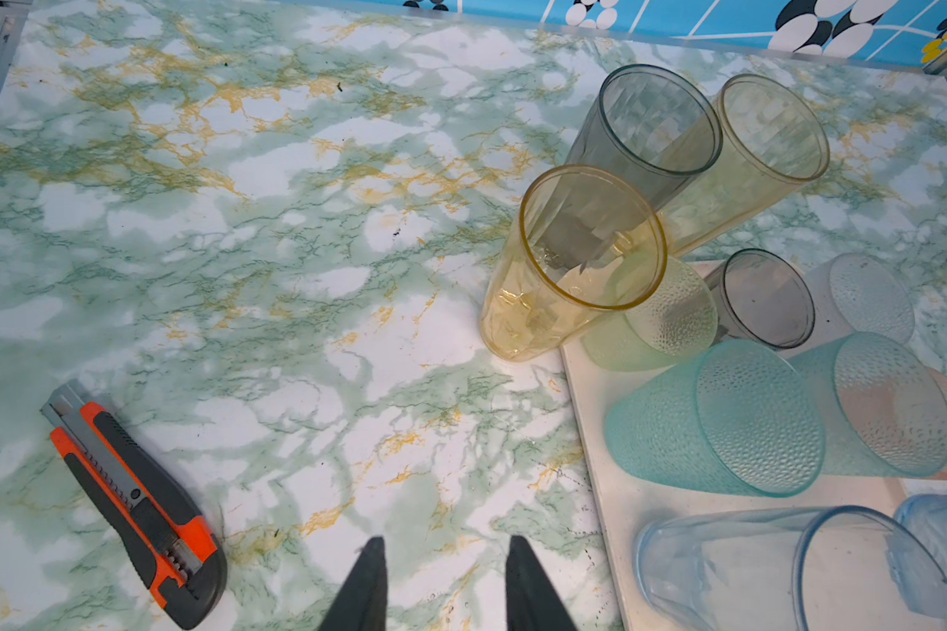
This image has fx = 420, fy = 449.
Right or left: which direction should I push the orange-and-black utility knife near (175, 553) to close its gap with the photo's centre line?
Right

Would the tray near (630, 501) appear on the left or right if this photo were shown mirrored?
Left

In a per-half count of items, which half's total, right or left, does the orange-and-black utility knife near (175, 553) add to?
Left

